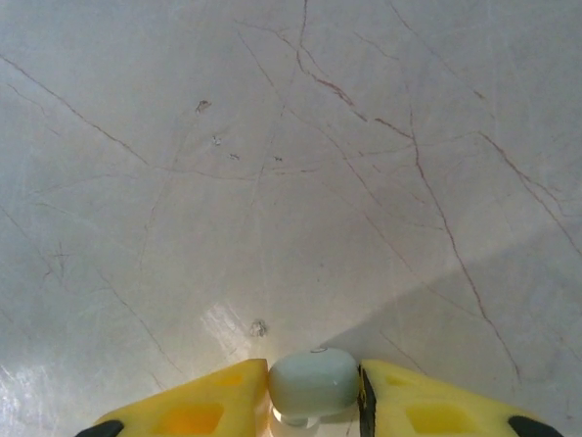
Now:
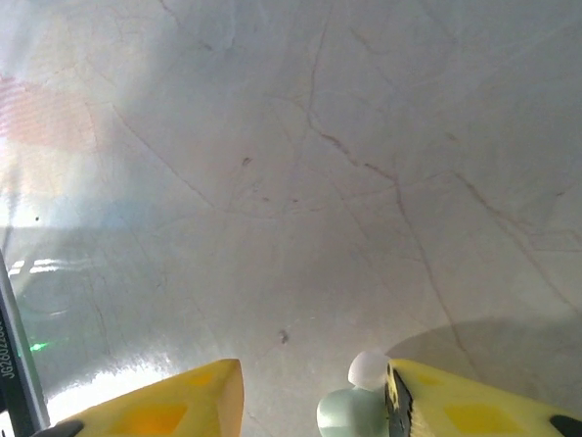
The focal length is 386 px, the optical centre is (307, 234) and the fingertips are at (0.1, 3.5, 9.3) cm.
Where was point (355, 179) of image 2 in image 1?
[362, 136]
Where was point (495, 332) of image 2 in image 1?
[523, 301]
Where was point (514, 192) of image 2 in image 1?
[544, 157]
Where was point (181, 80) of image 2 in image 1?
out of view
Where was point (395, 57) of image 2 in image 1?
out of view
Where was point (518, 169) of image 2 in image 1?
[550, 134]
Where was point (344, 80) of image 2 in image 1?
[349, 17]
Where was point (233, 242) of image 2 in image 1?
[181, 211]
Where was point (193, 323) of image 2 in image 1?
[113, 322]
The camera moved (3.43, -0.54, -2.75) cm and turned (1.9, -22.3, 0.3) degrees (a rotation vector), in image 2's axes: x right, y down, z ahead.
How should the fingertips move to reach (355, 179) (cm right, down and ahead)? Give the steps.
Match in image 1: (362, 136)
Lens distortion: small
Without the rotation = (362, 136) rotated by (-1.9, 22.3, -0.3) degrees = (532, 136)
Shift in x = 532 − 355 = 177 px
Pixels from centre = 532 − 307 = 225 px
Depth = (focal length × move right − pixels from centre × move ahead) / shift = (386 × 3.43 − 225 × (-2.75)) / 177 = (1323.98 − (-618.75)) / 177 = 1942.73 / 177 = 11.0 cm
Right of the camera = (x − centre x) × depth / focal length = (355 − 307) × 11.0 / 386 = 1.4 cm
Down from the camera = (y − centre y) × depth / focal length = (179 − 234) × 11.0 / 386 = -1.6 cm
From the fingertips = (right, down, depth) − fingertips = (1.4, -1.6, 11.0) − (0.1, 3.5, 9.3) = (1.3, -5.1, 1.7) cm
Between the fingers? no
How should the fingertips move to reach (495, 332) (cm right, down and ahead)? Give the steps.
Match in image 1: (523, 301)
Lens distortion: small
Without the rotation = (523, 301) rotated by (-1.9, 22.3, -0.3) degrees = (797, 342)
Shift in x = 797 − 495 = 302 px
Pixels from centre = 797 − 307 = 490 px
Depth = (focal length × move right − pixels from centre × move ahead) / shift = (386 × 3.43 − 490 × (-2.75)) / 302 = (1323.98 − (-1347.5)) / 302 = 2671.48 / 302 = 8.8 cm
Right of the camera = (x − centre x) × depth / focal length = (495 − 307) × 8.8 / 386 = 4.3 cm
Down from the camera = (y − centre y) × depth / focal length = (332 − 234) × 8.8 / 386 = 2.2 cm
From the fingertips = (right, down, depth) − fingertips = (4.3, 2.2, 8.8) − (0.1, 3.5, 9.3) = (4.2, -1.3, -0.5) cm
Between the fingers? maybe
